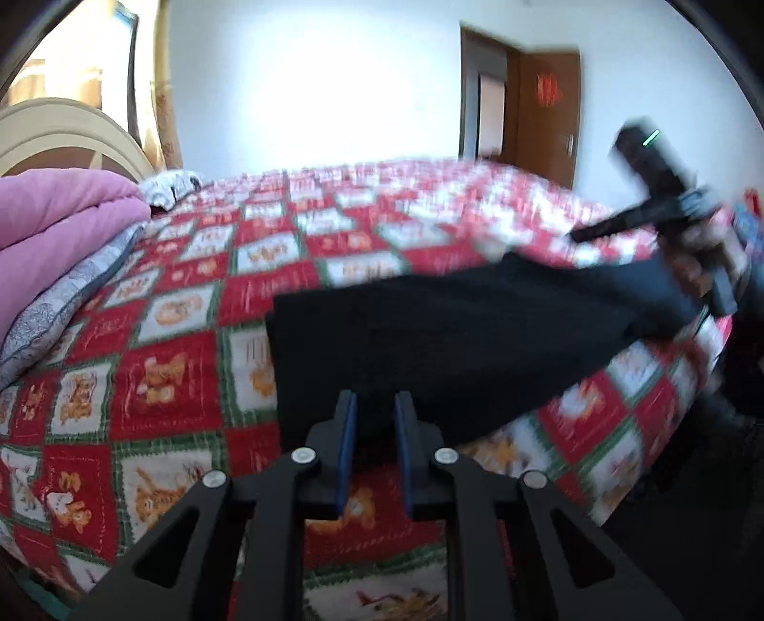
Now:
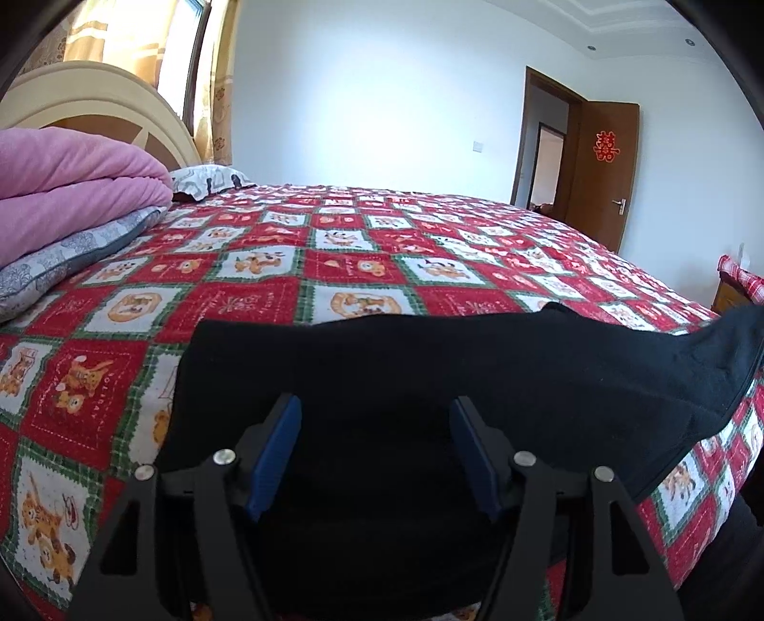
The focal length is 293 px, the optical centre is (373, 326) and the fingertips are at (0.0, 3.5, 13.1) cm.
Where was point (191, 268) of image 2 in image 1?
[210, 269]
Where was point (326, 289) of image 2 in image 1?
[334, 264]
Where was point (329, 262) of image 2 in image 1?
[325, 243]
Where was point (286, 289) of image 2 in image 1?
[305, 269]
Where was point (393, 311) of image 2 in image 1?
[388, 274]
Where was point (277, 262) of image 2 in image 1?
[285, 249]
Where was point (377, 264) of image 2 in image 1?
[363, 238]
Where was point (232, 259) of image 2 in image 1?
[244, 254]
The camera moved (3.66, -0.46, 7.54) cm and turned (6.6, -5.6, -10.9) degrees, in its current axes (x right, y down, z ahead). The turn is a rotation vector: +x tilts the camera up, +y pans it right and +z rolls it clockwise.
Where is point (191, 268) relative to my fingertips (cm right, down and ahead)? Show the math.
Same point in image 1: (210, 269)
Lens distortion: too large to triangulate
Estimated depth: about 25.3 cm
Right of the camera: about -18.6 cm
Down from the camera: about -5.9 cm
From the fingertips = (right, down, depth) - fingertips = (-18.6, -5.9, 25.3) - (0.0, 3.5, 13.1) = (-18.6, -9.4, 12.2) cm
Between the fingers? no
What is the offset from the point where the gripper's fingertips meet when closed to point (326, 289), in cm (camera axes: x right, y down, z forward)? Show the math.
Same point in image 1: (334, 264)
Lens distortion: small
Corrected for the turn = (334, 264) rotated by (-6.6, 5.6, 10.9) degrees = (372, 295)
Shift in x = 372 - 326 = 46 px
Pixels from centre = 372 - 373 = -1 px
Depth = (focal length * move right - pixels from centre * move ahead) / shift = (293 * 3.66 - (-1) * 7.54) / 46 = (1072.38 - (-7.54)) / 46 = 1079.92 / 46 = 23.5 cm
Right of the camera = (x - centre x) * depth / focal length = (326 - 373) * 23.5 / 293 = -3.8 cm
Down from the camera = (y - centre y) * depth / focal length = (289 - 326) * 23.5 / 293 = -3.0 cm
From the fingertips = (right, down, depth) - fingertips = (-3.8, -3.0, 23.5) - (0.0, 3.5, 13.1) = (-3.8, -6.5, 10.4) cm
Between the fingers? no
